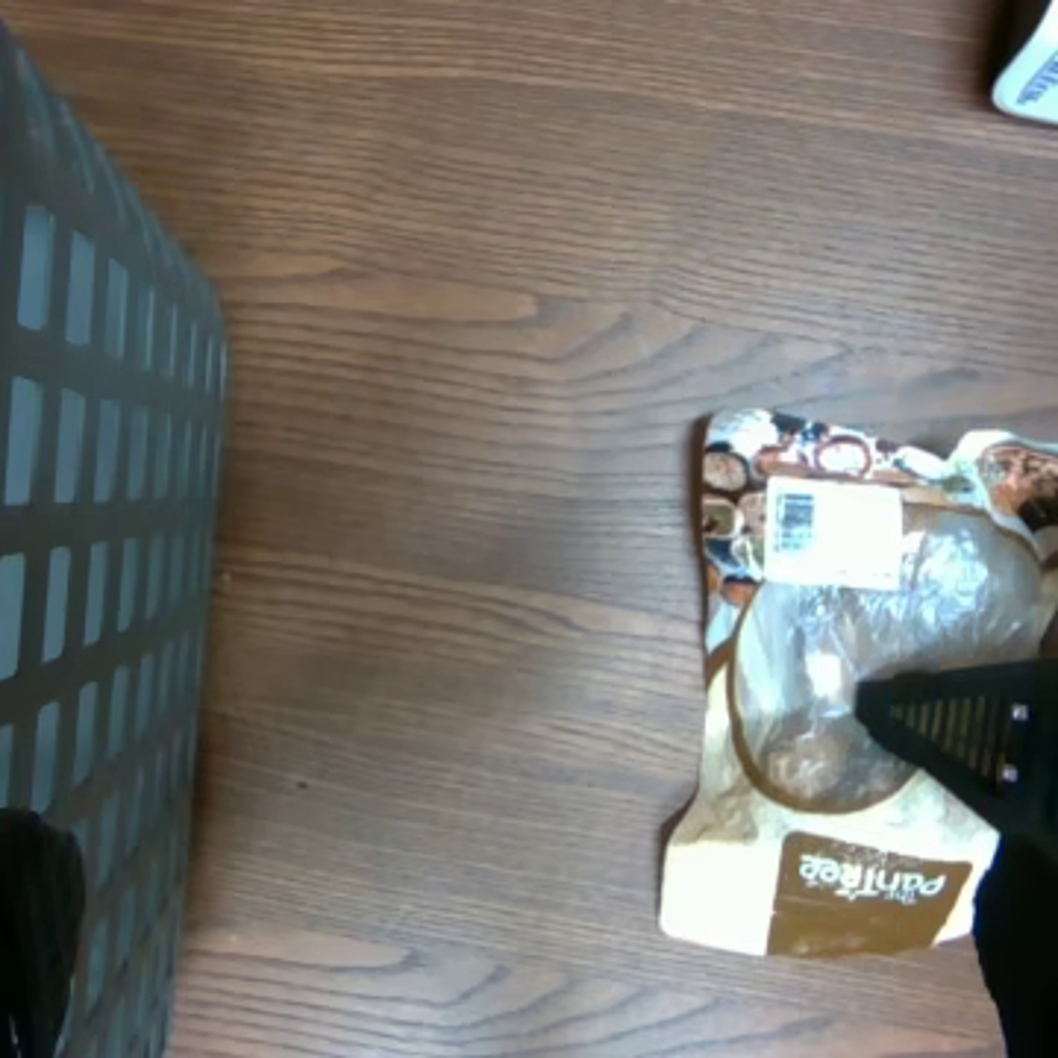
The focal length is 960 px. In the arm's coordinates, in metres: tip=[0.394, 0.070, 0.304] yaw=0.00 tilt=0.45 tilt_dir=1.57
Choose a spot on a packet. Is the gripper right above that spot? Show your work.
Packet: at (891, 553)
Where the gripper would land: (519, 605)
Gap right in the image ~ 0.150 m
Gap up in the image ~ 0.025 m
Image right, in the arm's axes = (cos(yaw), sin(yaw)) = (cos(0.00), sin(0.00)) = (1.000, 0.000)
Image up, in the arm's axes = (-sin(yaw), cos(yaw)) = (0.000, 1.000)
Move = gap right * image right + gap up * image up = 0.150 * (1.000, 0.000) + 0.025 * (0.000, 1.000) = (0.150, 0.025) m
New position = tip + move = (0.394, 0.070) + (0.150, 0.025) = (0.544, 0.095) m
Distance to move = sqrt(0.150**2 + 0.025**2) = 0.152 m
Lined up (within 0.02 m)? 0.152 >= 0.02, so no
